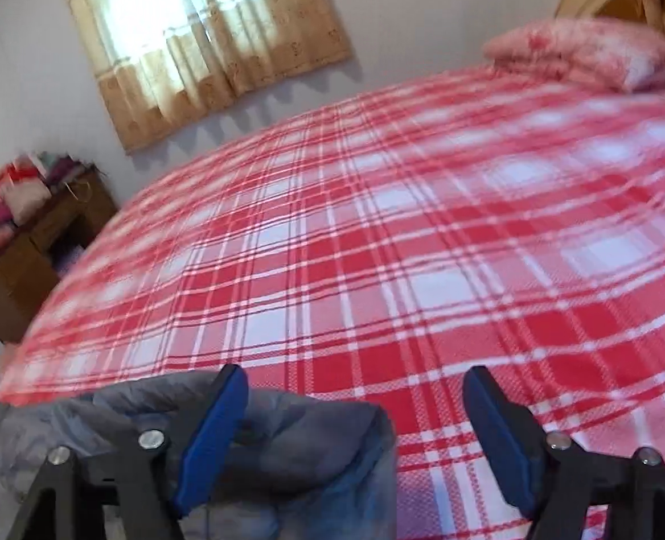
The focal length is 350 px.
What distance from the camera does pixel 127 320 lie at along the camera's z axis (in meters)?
0.442

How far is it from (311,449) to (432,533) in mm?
84

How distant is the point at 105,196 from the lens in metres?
2.082

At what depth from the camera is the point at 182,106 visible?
72.88 inches

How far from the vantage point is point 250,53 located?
1707 millimetres

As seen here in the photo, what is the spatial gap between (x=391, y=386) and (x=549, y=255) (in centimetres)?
18.4

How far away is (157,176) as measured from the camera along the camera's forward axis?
85.26 inches

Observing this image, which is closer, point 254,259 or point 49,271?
point 254,259

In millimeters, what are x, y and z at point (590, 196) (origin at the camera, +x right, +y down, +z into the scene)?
(289, -85, 306)

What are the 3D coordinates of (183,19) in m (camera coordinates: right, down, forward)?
(-0.904, -1.485, 1.525)

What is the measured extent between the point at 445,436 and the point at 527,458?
13.8 centimetres

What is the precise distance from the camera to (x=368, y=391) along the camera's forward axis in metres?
0.235

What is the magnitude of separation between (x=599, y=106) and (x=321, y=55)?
1.660 meters

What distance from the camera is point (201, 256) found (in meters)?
0.507

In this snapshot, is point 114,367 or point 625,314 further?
point 114,367

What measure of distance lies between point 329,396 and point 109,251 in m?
0.784

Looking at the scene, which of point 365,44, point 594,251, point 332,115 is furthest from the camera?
point 365,44

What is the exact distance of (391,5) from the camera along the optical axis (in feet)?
5.200

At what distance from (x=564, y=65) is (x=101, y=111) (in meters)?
2.571

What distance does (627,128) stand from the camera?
1.281 ft

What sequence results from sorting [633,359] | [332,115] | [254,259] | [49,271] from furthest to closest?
[49,271] → [332,115] → [254,259] → [633,359]

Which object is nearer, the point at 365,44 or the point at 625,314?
the point at 625,314

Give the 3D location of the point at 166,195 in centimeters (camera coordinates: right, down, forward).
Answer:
(-49.5, -22.2, 93.6)
